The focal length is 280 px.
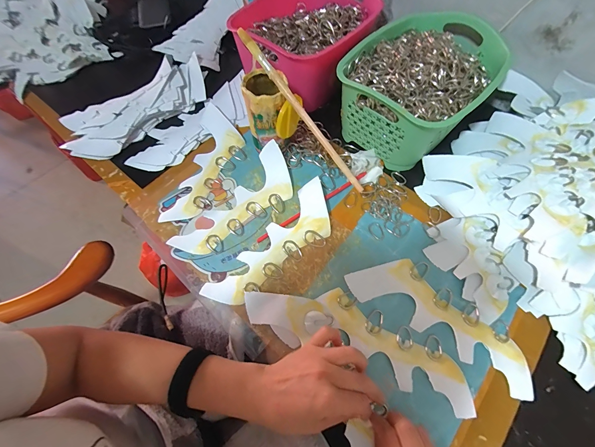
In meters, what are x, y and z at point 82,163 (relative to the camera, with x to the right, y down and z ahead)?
(-1.096, -0.304, 1.402)

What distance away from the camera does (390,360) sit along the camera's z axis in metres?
0.330

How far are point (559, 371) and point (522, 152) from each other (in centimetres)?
28.1

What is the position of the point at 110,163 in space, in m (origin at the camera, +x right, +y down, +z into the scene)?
(-0.325, -0.104, 0.480)

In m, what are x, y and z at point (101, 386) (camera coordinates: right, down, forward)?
(-0.202, 0.167, 0.284)

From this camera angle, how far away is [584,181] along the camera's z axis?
336 millimetres

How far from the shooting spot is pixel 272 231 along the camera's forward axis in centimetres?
41.0

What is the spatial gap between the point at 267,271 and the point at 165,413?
22.0 centimetres

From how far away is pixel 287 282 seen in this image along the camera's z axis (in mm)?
381

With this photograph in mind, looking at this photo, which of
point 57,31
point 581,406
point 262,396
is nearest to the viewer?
point 262,396

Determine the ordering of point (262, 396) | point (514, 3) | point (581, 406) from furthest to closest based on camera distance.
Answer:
point (514, 3)
point (581, 406)
point (262, 396)

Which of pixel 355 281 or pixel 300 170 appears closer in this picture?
pixel 355 281

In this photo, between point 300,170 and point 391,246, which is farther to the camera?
point 300,170

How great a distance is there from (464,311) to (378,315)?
0.111 metres

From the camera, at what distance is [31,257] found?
119.8 cm

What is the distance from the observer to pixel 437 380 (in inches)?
12.63

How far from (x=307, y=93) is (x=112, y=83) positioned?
1.643 feet

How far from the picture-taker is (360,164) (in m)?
0.430

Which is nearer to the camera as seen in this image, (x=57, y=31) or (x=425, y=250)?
(x=425, y=250)

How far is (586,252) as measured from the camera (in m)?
0.310

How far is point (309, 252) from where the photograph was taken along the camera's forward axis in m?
0.396

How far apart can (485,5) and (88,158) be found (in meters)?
0.707

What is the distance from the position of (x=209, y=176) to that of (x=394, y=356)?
1.215 ft
